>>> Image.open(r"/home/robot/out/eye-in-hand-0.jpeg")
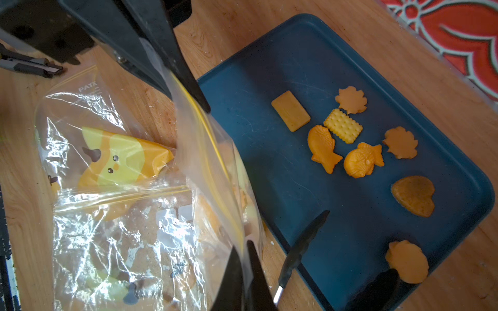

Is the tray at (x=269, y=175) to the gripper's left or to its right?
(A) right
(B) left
A
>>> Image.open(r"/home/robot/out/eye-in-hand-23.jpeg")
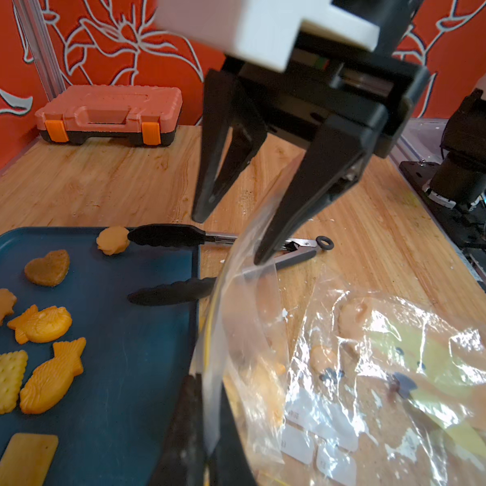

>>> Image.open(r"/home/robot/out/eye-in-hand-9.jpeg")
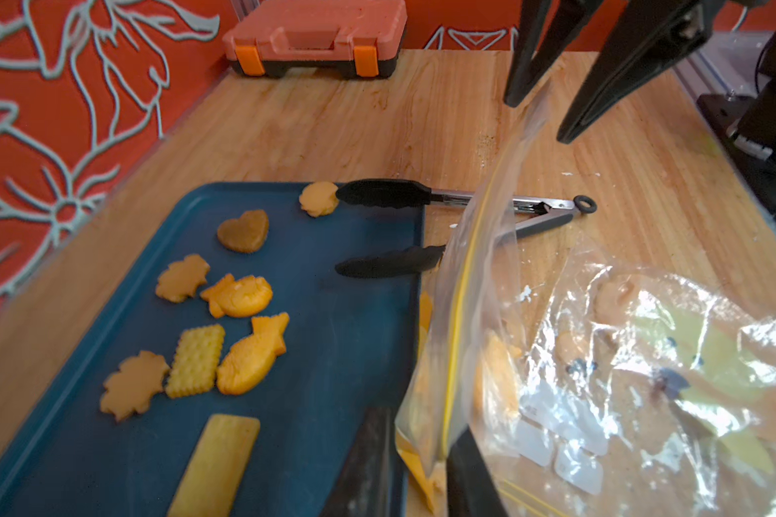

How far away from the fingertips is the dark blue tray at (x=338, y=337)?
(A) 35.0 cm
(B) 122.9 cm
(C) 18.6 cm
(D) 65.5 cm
C
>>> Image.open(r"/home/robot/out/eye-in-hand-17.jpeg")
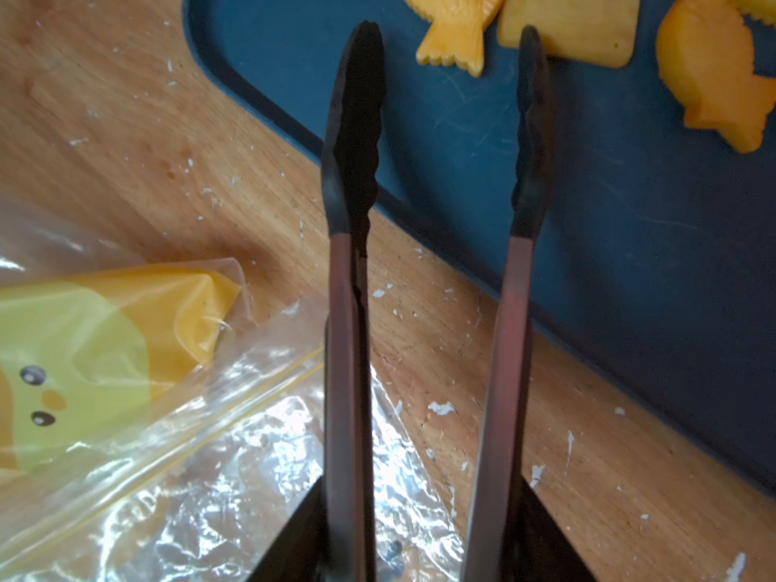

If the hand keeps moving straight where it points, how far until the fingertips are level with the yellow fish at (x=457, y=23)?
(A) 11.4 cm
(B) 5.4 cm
A
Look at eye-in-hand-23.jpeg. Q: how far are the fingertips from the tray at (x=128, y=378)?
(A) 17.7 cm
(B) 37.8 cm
A
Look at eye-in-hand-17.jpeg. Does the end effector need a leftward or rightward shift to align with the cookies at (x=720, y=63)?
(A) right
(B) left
A
